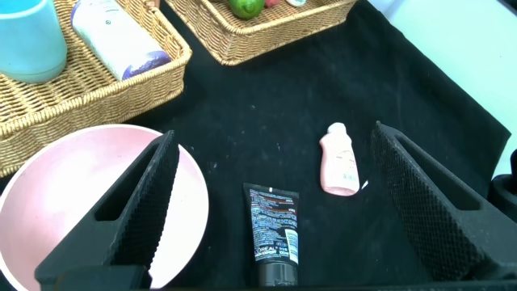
Estimate, in the real 3D scene, the distance from the black squeeze tube near (271, 203) to the pale pink bottle near (340, 177).
Answer: Approx. 10.5 cm
How wide is the pale pink bottle from the gripper's point of view?
Answer: Approx. 4.8 cm
At what distance from the camera does the pink bowl appear?
Answer: Approx. 23.2 cm
